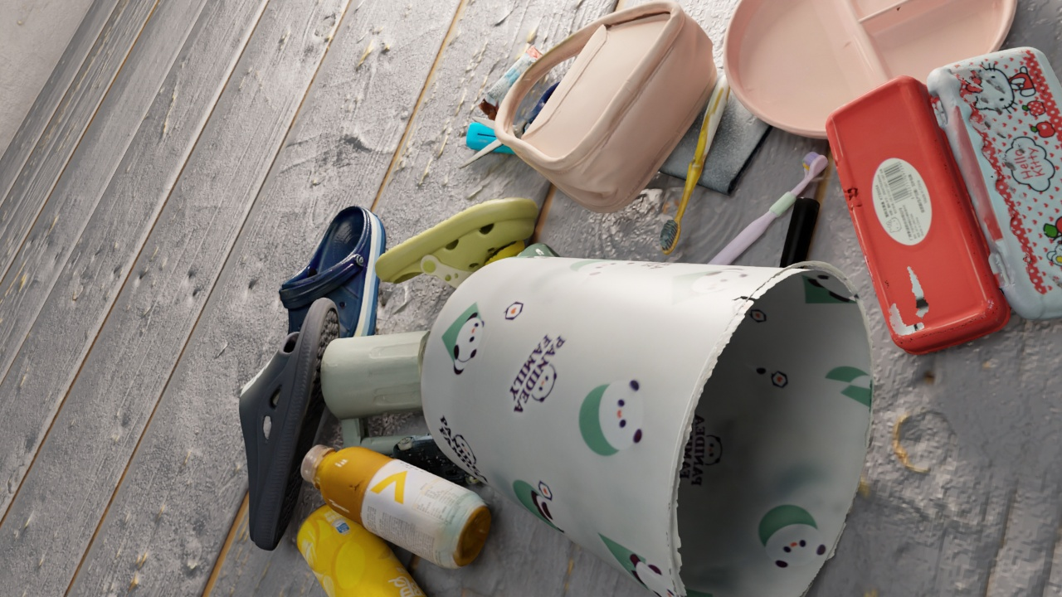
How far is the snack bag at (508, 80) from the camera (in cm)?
90.3
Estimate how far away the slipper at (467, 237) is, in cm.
80.2
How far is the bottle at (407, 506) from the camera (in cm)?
69.3
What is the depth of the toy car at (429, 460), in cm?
71.9
